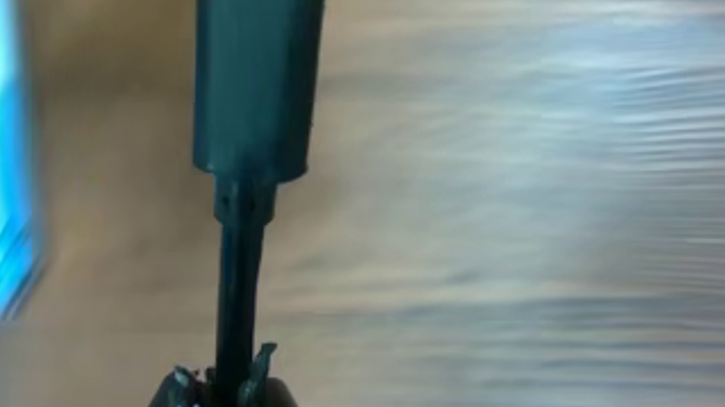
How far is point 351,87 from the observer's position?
14.15 inches

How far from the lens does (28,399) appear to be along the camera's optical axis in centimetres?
43.7

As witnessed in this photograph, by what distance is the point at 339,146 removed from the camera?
363 millimetres

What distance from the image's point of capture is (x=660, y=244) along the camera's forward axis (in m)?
0.325

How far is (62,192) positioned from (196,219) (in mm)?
94

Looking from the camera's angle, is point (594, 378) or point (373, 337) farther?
point (373, 337)

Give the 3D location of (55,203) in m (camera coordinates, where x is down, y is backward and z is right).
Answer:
(0.001, -0.420, -0.183)

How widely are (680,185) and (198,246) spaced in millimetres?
228

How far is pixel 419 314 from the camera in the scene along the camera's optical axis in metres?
0.358

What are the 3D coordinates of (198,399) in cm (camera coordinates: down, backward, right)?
(2.2, -8.4, -1.9)

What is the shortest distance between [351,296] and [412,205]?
0.054 m

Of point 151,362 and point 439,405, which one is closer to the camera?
point 439,405

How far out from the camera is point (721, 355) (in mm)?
322

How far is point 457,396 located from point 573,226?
0.094 m

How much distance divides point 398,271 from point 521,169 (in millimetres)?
74

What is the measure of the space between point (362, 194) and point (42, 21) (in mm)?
225

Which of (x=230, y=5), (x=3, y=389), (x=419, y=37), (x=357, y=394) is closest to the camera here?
(x=230, y=5)

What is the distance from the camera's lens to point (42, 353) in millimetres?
431

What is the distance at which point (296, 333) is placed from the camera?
0.378 meters

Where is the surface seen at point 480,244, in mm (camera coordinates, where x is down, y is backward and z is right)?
(18, -347, 51)

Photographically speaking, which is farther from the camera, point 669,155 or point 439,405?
point 439,405

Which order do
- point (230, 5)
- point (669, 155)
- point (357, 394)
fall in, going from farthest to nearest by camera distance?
1. point (357, 394)
2. point (669, 155)
3. point (230, 5)

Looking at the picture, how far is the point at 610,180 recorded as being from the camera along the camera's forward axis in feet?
1.078
